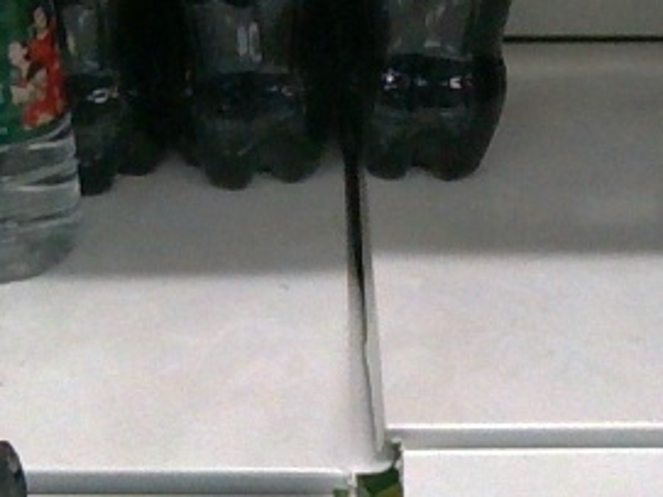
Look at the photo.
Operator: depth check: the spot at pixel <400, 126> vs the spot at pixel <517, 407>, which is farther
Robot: the spot at pixel <400, 126>
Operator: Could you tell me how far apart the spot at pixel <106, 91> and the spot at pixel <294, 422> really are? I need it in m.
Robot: 0.187 metres
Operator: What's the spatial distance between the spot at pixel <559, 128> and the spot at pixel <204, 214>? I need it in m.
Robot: 0.191 metres
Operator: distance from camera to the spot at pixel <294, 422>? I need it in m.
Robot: 0.327 metres
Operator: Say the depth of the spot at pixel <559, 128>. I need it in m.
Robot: 0.505 metres
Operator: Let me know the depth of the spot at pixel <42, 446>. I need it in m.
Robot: 0.316 metres
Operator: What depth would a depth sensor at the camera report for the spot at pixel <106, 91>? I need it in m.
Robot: 0.433 metres
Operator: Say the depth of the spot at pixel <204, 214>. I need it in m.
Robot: 0.444 metres
